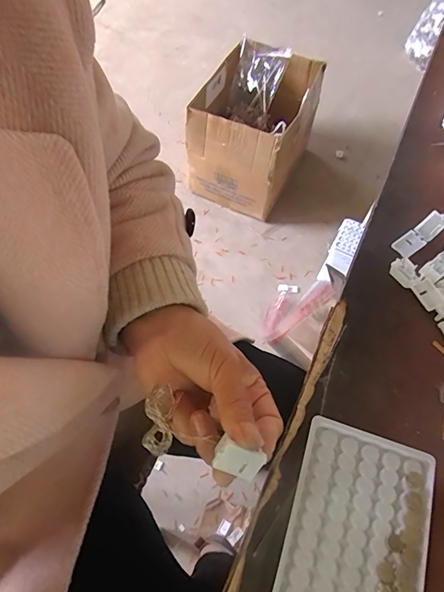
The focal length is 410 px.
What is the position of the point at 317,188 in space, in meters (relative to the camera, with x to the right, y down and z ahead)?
(0.341, -0.385, 1.476)

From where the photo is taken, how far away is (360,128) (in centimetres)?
153.6

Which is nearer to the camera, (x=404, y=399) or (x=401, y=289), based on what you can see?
(x=404, y=399)

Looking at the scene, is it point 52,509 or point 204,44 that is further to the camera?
point 204,44

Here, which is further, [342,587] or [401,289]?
[401,289]

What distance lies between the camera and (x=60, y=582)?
335mm

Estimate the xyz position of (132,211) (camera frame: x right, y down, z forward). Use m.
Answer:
(-0.075, -0.071, 0.347)

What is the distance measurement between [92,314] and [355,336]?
0.22m

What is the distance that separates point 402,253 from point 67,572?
407 millimetres

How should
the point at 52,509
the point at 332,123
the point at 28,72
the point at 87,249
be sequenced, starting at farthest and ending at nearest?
the point at 332,123 > the point at 52,509 > the point at 87,249 > the point at 28,72

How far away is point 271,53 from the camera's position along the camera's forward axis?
115.8 centimetres

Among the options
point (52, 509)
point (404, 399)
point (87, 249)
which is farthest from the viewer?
point (52, 509)

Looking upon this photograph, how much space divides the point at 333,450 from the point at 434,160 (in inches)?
13.40

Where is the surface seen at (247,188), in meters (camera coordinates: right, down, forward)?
(0.072, -0.305, 1.171)

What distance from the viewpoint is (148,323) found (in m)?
0.30

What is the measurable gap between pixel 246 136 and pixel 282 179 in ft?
0.85

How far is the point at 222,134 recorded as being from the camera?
1.10 metres

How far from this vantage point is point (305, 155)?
4.979 ft

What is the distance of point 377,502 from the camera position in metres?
0.30

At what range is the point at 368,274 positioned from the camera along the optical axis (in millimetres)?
393

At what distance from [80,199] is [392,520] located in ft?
0.99

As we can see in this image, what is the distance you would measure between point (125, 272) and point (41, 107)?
12.8 cm

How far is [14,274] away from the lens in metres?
0.22
